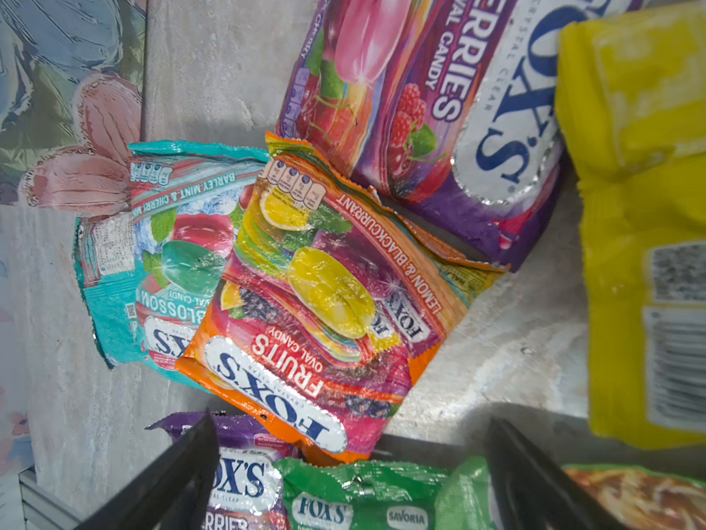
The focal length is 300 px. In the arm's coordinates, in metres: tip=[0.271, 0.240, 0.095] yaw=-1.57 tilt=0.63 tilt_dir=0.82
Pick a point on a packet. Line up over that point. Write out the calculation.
Packet: at (345, 295)
Going straight down, the gripper lands at: (407, 368)
Gap right in the image ≈ -0.030 m
Gap up in the image ≈ 0.034 m
Image right, in the arm's axes = (cos(yaw), sin(yaw)) = (cos(-1.57), sin(-1.57)) = (0.001, -1.000)
Image up, in the arm's axes = (-sin(yaw), cos(yaw)) = (1.000, 0.001)
Move = gap right × image right + gap up × image up = -0.030 × (0.001, -1.000) + 0.034 × (1.000, 0.001) = (0.034, 0.030) m
Target = tip + move = (0.271, 0.240) + (0.034, 0.030) = (0.305, 0.270) m
Length of the move = √(0.034² + 0.030²) = 0.045 m
Already lined up (within 0.02 m)? 0.045 ≥ 0.02, so no
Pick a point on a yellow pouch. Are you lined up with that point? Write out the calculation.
Yellow pouch: at (677, 98)
Going straight down, the gripper lands at: (407, 368)
Gap right in the image ≈ 0.086 m
Gap up in the image ≈ 0.096 m
Image right, in the arm's axes = (cos(yaw), sin(yaw)) = (cos(-1.57), sin(-1.57)) = (0.001, -1.000)
Image up, in the arm's axes = (-sin(yaw), cos(yaw)) = (1.000, 0.001)
Move = gap right × image right + gap up × image up = 0.086 × (0.001, -1.000) + 0.096 × (1.000, 0.001) = (0.096, -0.086) m
Target = tip + move = (0.271, 0.240) + (0.096, -0.086) = (0.367, 0.154) m
Length of the move = √(0.096² + (-0.086)²) = 0.129 m
Lined up (within 0.02 m)? 0.129 ≥ 0.02, so no
